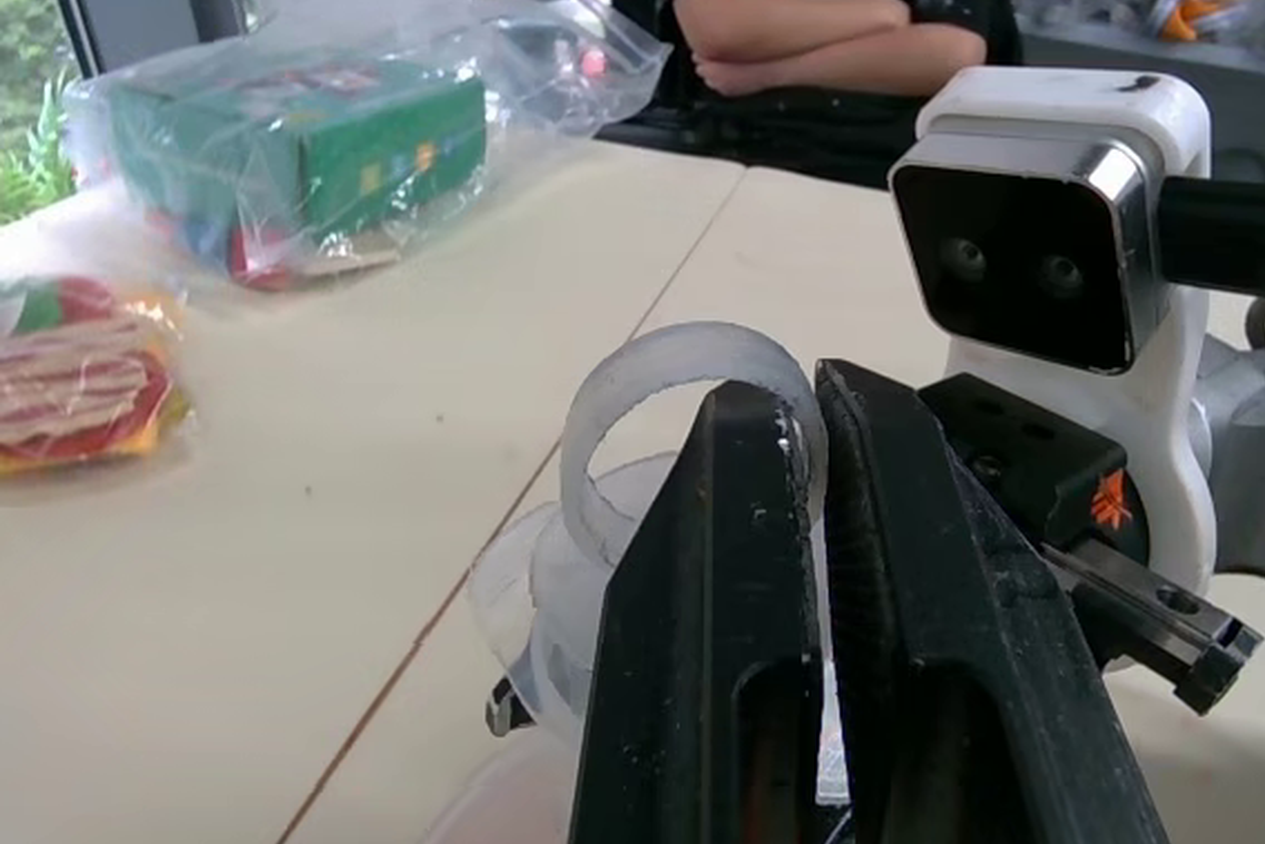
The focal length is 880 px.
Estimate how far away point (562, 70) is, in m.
0.609
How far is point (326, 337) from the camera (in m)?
0.438
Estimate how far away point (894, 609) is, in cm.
6.1
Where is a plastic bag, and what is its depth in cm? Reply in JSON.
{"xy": [295, 150], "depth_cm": 43.2}
